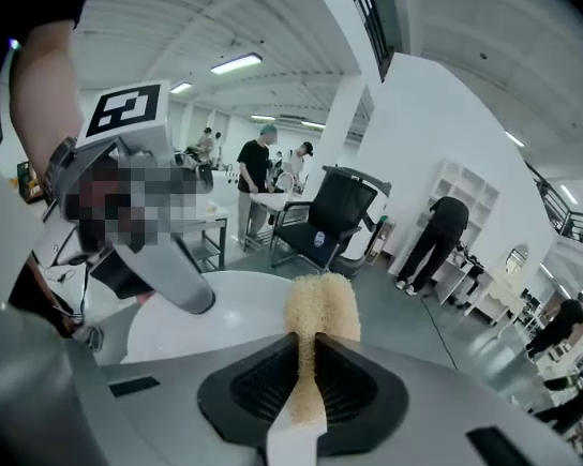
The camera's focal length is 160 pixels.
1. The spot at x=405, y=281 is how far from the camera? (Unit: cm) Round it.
Maybe 169 cm.
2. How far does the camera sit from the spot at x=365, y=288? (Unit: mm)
1587 mm.
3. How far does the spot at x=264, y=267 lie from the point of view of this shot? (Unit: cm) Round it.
Estimated at 157 cm.
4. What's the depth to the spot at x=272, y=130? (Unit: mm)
1589 mm from the camera.
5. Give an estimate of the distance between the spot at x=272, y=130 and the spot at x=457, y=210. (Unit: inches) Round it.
My estimate is 83 in.
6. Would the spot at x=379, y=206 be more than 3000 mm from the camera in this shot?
no
